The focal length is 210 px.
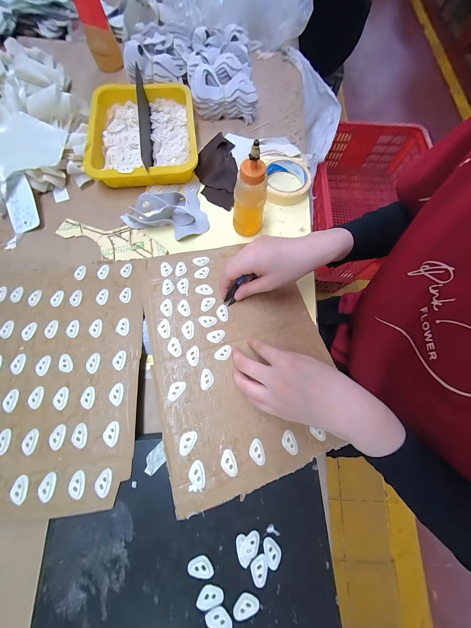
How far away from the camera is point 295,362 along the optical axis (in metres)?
0.22

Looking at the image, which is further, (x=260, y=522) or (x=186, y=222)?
(x=186, y=222)

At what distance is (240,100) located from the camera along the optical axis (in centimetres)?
43.2

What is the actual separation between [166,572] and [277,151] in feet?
2.19

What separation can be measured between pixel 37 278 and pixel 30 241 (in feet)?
0.26

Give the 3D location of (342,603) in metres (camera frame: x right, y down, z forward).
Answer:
(0.390, 1.051, 0.748)

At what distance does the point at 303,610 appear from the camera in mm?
210

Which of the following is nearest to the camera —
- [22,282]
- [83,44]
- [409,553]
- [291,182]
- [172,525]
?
[172,525]

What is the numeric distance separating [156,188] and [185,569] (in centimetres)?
54.0

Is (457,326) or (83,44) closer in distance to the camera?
(457,326)

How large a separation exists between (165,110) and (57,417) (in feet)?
1.94

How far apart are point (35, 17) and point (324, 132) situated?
34.02 inches

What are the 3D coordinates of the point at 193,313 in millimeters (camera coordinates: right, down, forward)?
(-62, -1, 299)

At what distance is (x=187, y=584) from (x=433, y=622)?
121.9cm

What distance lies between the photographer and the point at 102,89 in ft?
1.34

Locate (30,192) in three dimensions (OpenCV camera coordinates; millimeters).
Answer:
(-358, -212, 360)

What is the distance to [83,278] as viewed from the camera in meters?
0.33

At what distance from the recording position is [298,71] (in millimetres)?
529

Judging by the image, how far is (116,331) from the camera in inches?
11.58

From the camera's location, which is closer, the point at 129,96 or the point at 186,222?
the point at 186,222

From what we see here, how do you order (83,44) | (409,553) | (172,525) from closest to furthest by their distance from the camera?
1. (172,525)
2. (83,44)
3. (409,553)

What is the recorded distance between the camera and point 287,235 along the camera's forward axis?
1.239 ft

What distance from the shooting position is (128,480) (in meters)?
0.24
